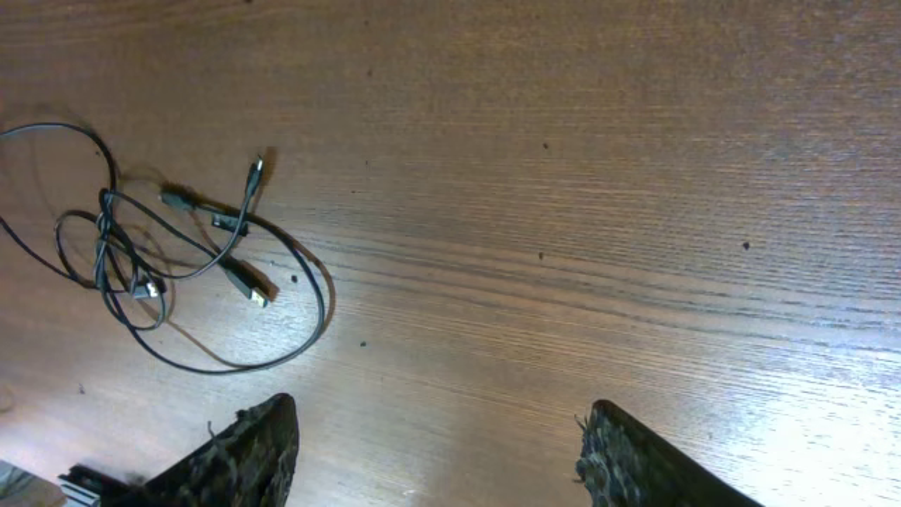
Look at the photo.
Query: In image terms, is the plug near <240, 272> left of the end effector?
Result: yes
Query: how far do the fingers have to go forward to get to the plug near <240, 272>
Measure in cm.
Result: around 23.5 centimeters
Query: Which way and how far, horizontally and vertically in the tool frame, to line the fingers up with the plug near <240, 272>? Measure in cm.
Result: left 15.8 centimeters, down 8.6 centimeters
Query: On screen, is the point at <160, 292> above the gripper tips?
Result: yes
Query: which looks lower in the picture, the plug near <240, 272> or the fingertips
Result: the fingertips
